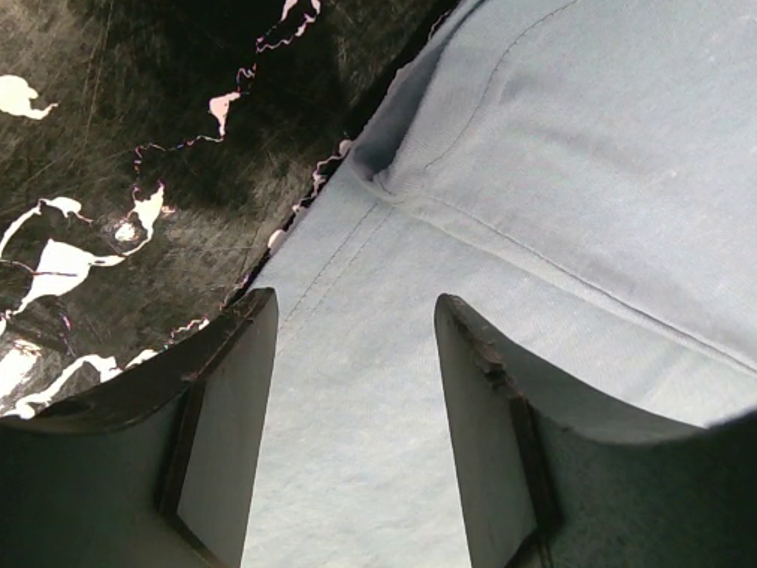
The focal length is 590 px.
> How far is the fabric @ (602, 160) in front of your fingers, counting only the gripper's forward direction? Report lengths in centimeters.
roughly 5.8 cm
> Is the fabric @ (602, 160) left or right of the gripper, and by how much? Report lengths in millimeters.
right: 79 mm
